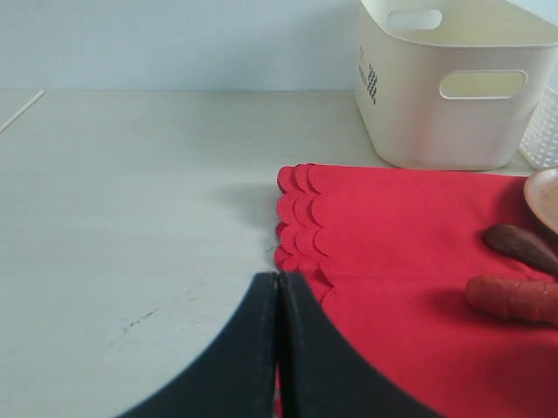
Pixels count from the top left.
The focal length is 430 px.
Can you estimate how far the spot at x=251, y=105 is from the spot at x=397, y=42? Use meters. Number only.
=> 0.265
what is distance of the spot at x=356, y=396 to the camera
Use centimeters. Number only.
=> 6.5
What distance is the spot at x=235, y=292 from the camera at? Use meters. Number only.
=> 0.345
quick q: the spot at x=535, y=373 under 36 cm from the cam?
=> Yes.
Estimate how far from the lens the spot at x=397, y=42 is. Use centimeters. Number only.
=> 40.4
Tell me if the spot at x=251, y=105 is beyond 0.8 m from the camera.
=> No.
